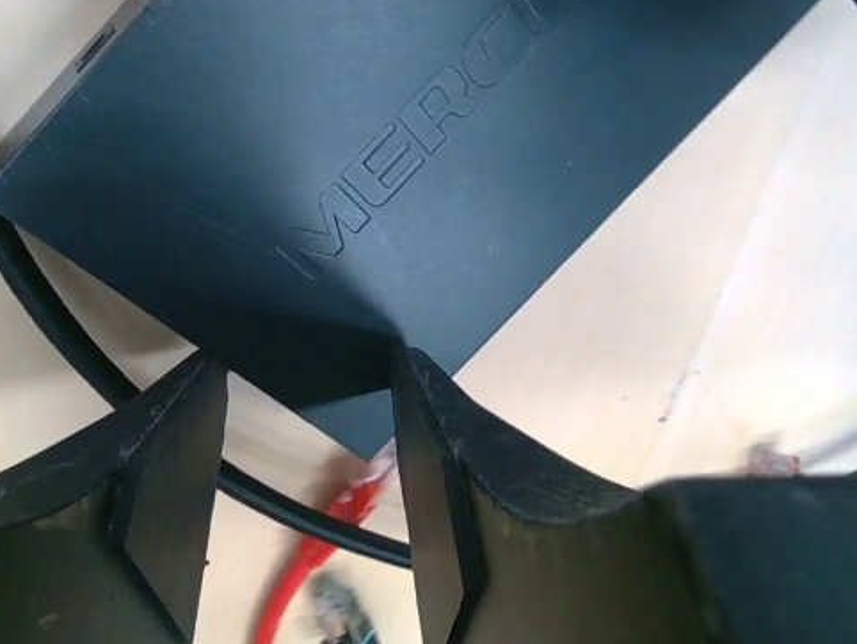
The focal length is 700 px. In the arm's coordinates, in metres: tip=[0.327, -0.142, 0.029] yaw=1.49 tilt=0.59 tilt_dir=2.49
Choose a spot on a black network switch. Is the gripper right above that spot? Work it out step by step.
Black network switch: pixel (438, 114)
Where the gripper would land: (308, 359)
Offset right in the picture ~ 0.026 m
Offset up in the picture ~ 0.051 m
Picture right, in the arm's axes = (cos(yaw), sin(yaw)) = (cos(1.49), sin(1.49)) = (0.081, 0.997)
Picture up, in the arm's axes = (-sin(yaw), cos(yaw)) = (-0.997, 0.081)
Move = offset right * picture right + offset up * picture up = 0.026 * (0.081, 0.997) + 0.051 * (-0.997, 0.081) = (-0.049, 0.030) m
Goal = tip + move = (0.327, -0.142) + (-0.049, 0.030) = (0.278, -0.112) m
Distance to move = sqrt((-0.049)**2 + 0.030**2) = 0.057 m
Lined up (within 0.02 m)? 0.057 >= 0.02, so no
